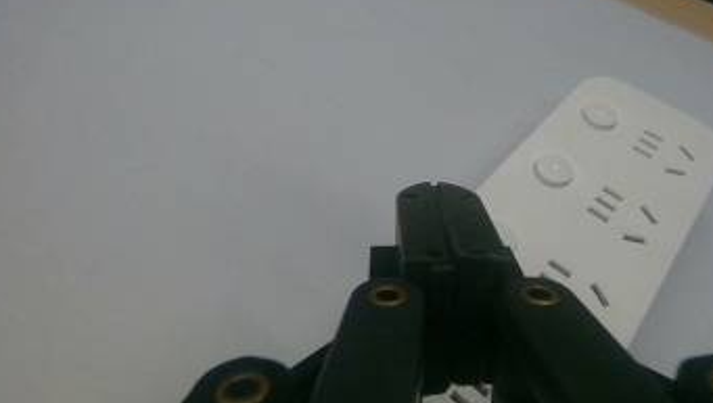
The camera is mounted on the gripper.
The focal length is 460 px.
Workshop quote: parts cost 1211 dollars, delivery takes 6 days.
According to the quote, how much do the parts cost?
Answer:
1211 dollars
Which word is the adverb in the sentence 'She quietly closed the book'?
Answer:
The adverb is 'quietly'.
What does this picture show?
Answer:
A black robotic gripper is held over a white power strip lying on a pale surface.
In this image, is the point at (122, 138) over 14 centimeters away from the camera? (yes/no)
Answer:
Yes
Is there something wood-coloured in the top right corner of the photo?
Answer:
Yes, there is.
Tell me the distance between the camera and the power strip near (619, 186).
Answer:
Approx. 16.9 centimeters
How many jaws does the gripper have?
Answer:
The gripper has two jaws.
